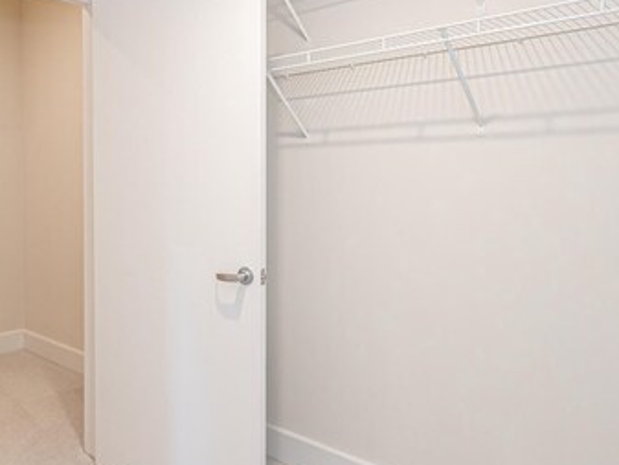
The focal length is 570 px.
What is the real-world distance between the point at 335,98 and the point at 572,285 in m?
1.12

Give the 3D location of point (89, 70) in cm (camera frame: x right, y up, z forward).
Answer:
(-99, 72, 243)

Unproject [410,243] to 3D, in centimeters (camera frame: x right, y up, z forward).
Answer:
(37, -4, 216)

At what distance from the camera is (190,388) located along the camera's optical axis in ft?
7.18

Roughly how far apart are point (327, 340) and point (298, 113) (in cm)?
98

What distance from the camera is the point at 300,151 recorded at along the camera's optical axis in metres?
2.47

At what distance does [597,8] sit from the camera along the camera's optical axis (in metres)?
1.74

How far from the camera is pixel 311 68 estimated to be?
94.0 inches

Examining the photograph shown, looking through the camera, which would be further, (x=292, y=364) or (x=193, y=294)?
(x=292, y=364)

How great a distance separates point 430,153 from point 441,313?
22.6 inches

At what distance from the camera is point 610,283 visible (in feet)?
5.76

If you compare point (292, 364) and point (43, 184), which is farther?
point (43, 184)

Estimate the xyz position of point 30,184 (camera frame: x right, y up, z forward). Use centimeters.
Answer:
(-200, 34, 389)

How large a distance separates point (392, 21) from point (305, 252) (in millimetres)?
1001

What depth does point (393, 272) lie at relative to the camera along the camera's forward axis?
7.25ft

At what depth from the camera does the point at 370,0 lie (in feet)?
7.21

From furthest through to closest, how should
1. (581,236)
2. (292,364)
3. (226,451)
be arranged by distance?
1. (292,364)
2. (226,451)
3. (581,236)

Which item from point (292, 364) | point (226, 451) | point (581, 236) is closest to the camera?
point (581, 236)

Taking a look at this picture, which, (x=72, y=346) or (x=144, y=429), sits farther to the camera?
(x=72, y=346)

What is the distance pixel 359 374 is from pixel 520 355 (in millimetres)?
658

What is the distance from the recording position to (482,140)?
196cm

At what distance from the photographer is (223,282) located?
6.80 feet

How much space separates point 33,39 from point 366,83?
2.72m
